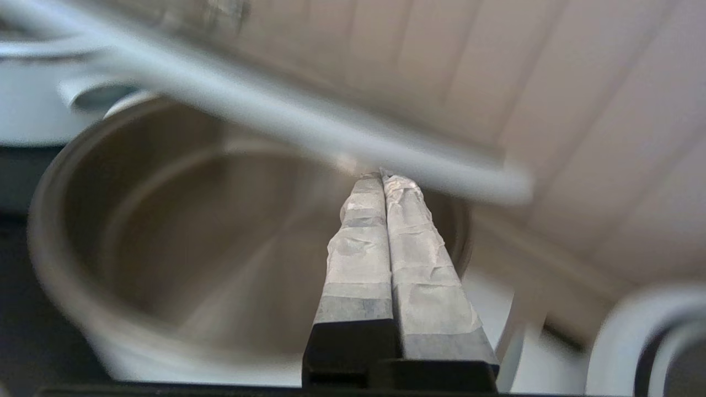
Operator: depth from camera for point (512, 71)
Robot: Point (512, 71) sits about 14 in away.
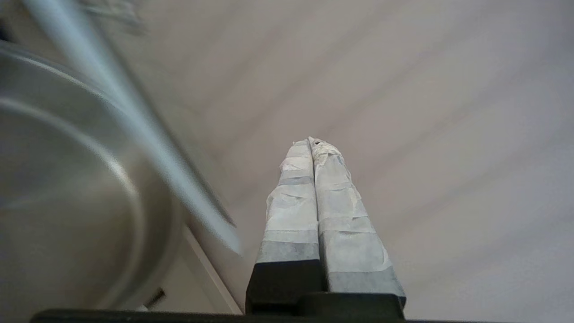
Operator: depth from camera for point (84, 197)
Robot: Point (84, 197) sits about 14 in away.
